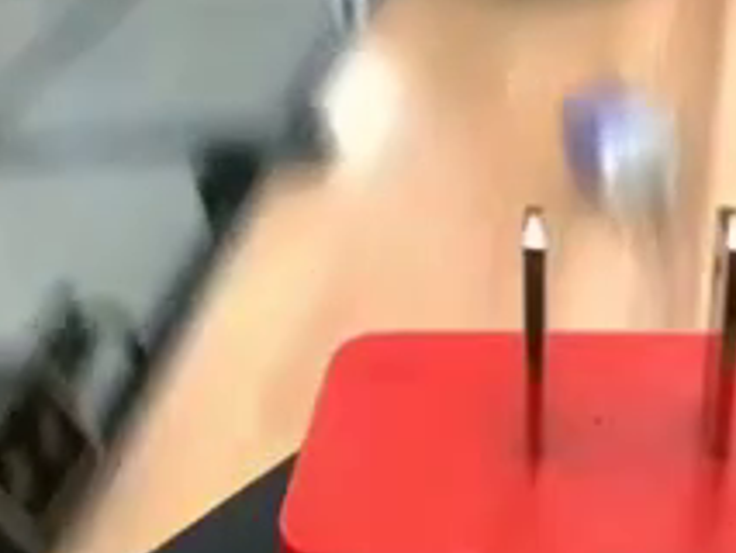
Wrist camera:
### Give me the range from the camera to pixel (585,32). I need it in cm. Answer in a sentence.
Pixel (585,32) sits 49.4 cm from the camera.

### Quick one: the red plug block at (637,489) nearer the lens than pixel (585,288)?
yes

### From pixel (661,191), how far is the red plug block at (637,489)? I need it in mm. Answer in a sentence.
The straight-line distance between pixel (661,191) and the red plug block at (637,489) is 332 mm.

